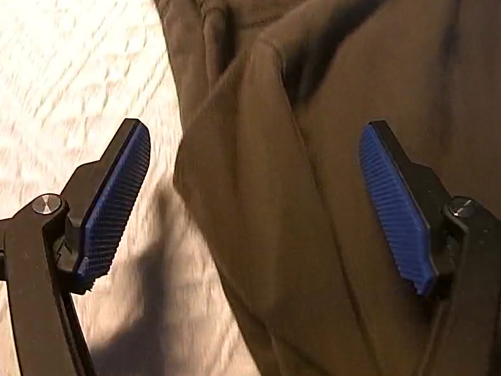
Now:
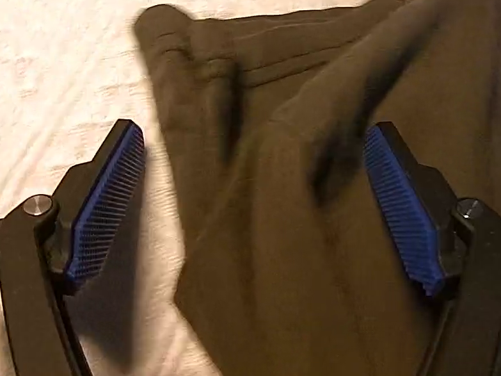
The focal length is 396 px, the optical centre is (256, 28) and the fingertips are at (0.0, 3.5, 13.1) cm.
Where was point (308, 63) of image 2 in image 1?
[288, 8]
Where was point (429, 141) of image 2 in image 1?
[388, 70]
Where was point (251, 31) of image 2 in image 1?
out of view
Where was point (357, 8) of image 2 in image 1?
out of view
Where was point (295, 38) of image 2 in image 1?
out of view
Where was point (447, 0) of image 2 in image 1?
out of view
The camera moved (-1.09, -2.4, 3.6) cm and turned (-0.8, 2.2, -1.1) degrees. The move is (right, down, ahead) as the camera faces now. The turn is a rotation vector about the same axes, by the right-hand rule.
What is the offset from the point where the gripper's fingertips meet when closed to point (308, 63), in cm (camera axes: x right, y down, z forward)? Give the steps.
Same point in image 1: (288, 8)
Lens distortion: small
Corrected for the turn = (288, 8) rotated by (0.8, -2.2, 1.1) degrees = (273, 3)
Shift in y = 3 - 63 = -60 px
Pixels from centre = 3 - 28 = -25 px
Depth = (focal length * move down - pixels from centre * move ahead) / shift = (396 * (-2.4) - (-25) * 3.6) / (-60) = (-950.4 - (-90)) / (-60) = -860.4 / (-60) = 14.3 cm
Right of the camera = (x - centre x) * depth / focal length = (308 - 256) * 14.3 / 396 = 1.9 cm
Down from the camera = (y - centre y) * depth / focal length = (63 - 28) * 14.3 / 396 = 1.3 cm
Offset = (right, down, depth) - fingertips = (1.9, 1.3, 14.3) - (0.0, 3.5, 13.1) = (1.9, -2.2, 1.2) cm
Between the fingers? no
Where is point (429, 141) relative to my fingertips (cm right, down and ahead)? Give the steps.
Same point in image 1: (388, 70)
Lens distortion: too large to triangulate
Depth ≈ 11.9 cm
Right of the camera ≈ 5.8 cm
Down from the camera ≈ 3.8 cm
Offset = (right, down, depth) - fingertips = (5.8, 3.8, 11.9) - (0.0, 3.5, 13.1) = (5.8, 0.3, -1.2) cm
Between the fingers? no
